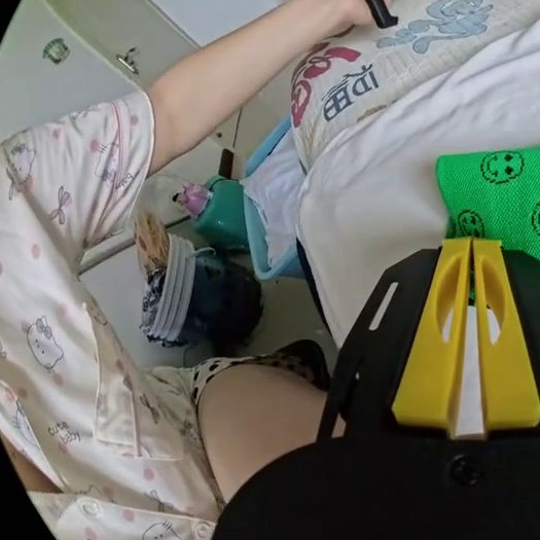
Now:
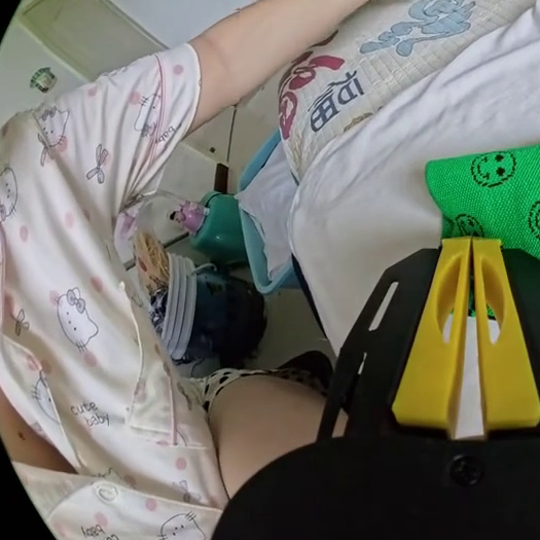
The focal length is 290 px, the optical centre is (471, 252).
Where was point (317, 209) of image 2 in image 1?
[326, 195]
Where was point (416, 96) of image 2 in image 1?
[430, 92]
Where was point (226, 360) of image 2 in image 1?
[218, 346]
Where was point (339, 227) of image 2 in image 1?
[348, 214]
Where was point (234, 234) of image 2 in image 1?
[236, 219]
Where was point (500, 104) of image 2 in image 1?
[511, 105]
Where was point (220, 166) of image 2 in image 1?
[226, 151]
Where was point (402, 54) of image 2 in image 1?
[418, 51]
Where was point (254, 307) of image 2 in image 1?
[250, 294]
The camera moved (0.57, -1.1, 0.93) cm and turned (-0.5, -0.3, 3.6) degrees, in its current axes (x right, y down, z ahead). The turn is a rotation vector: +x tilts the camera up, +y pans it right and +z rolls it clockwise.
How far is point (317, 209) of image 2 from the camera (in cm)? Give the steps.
Match in image 1: (326, 195)
Lens distortion: too large to triangulate
Depth ~ 36.7 cm
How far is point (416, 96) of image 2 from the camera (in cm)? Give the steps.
Match in image 1: (430, 92)
Lens distortion: too large to triangulate
Depth ~ 35.8 cm
